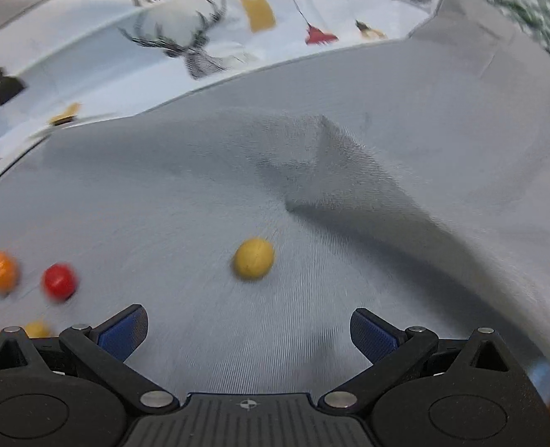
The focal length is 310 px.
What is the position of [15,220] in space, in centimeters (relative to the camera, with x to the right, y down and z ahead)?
(-28.4, -0.7, 25.5)

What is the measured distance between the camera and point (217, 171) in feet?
0.882

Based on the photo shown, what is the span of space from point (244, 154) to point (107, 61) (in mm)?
331

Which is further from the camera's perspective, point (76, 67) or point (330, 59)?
point (330, 59)

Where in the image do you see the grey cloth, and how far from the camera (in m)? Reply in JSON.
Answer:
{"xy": [335, 164], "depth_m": 0.224}

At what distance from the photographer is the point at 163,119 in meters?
0.286

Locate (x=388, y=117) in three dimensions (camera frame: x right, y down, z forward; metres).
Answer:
(0.142, -0.132, 0.356)

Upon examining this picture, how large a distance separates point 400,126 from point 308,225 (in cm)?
20.4

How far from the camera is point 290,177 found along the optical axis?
0.811 feet

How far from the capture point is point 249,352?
0.586 feet

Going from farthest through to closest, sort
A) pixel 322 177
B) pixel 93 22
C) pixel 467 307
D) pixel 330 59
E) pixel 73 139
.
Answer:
pixel 330 59 > pixel 93 22 > pixel 73 139 > pixel 322 177 > pixel 467 307

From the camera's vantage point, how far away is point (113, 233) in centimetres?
24.1

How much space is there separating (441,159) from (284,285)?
0.769 feet

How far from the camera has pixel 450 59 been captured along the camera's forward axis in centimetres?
47.8

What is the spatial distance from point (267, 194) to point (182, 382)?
159 millimetres

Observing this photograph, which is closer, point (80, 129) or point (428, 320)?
point (428, 320)

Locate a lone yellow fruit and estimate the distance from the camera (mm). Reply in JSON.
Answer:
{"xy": [253, 259], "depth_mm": 208}

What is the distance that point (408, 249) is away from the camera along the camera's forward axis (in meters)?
0.203

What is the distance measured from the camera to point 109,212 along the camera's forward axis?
25.6 centimetres
